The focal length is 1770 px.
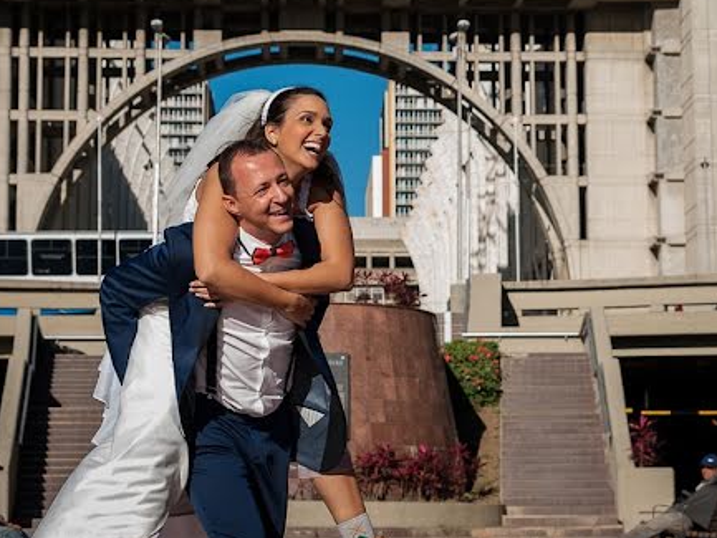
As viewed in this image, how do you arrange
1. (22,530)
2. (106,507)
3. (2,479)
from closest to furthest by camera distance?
1. (106,507)
2. (22,530)
3. (2,479)

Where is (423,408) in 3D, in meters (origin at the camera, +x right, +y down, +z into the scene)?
(1.07, 2.31, 29.37)

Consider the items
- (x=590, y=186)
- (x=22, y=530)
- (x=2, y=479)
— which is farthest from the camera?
(x=590, y=186)

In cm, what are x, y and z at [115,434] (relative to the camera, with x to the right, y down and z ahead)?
(-82, 56, 602)

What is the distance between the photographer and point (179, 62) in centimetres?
5643

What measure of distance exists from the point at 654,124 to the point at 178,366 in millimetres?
52245

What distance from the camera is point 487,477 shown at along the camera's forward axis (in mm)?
29100

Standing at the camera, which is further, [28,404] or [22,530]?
[28,404]

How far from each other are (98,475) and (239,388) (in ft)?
1.81

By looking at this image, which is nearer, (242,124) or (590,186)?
(242,124)

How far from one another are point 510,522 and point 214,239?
20043mm

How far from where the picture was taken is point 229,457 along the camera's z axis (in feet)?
19.8

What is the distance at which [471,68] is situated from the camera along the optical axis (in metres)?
58.3

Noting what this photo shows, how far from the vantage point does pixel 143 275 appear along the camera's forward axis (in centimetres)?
619

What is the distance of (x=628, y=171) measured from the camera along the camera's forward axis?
57322 mm

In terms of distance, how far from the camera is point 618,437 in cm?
2740

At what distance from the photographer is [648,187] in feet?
188

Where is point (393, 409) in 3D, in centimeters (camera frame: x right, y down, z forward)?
(57, 229, 2886)

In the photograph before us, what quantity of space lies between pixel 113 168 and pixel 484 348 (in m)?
41.3

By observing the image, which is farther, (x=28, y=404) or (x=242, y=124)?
(x=28, y=404)

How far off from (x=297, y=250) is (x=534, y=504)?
20.6 meters

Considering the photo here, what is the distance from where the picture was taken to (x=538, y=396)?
30.7 meters

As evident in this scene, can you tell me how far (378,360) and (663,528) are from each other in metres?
12.7
